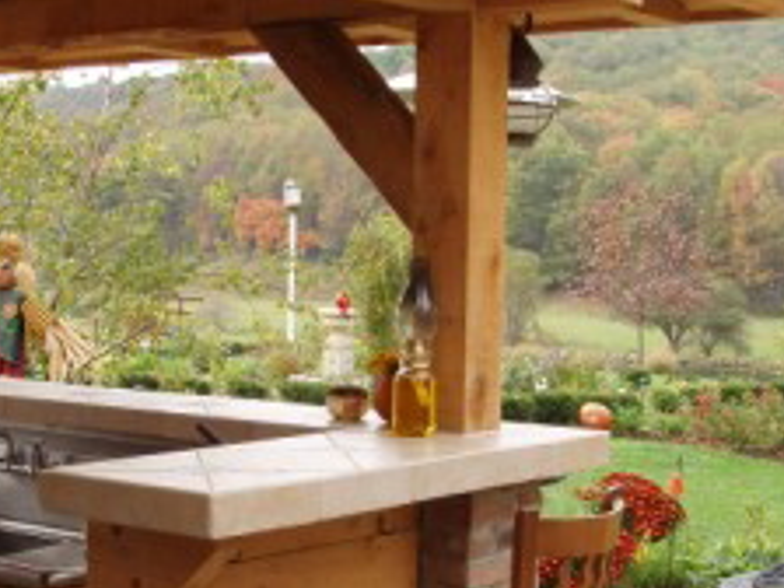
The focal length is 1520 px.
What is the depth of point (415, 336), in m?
3.314
